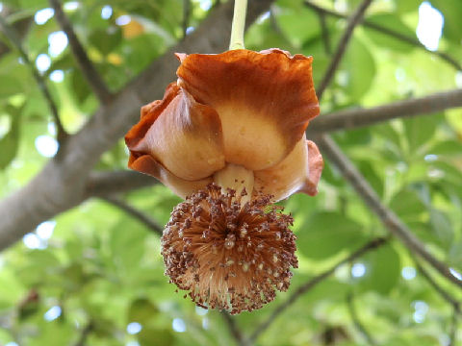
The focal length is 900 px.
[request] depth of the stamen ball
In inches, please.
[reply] around 16.5 inches
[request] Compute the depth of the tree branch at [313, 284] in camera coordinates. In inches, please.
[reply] around 27.2 inches
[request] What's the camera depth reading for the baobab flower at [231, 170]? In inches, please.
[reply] around 16.6 inches
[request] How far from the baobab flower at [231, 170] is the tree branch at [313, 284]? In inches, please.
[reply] around 11.5 inches
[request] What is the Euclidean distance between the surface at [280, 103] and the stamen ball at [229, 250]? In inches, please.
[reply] around 2.9 inches
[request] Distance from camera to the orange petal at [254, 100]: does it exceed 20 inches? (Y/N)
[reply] N
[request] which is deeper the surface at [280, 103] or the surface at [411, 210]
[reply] the surface at [411, 210]
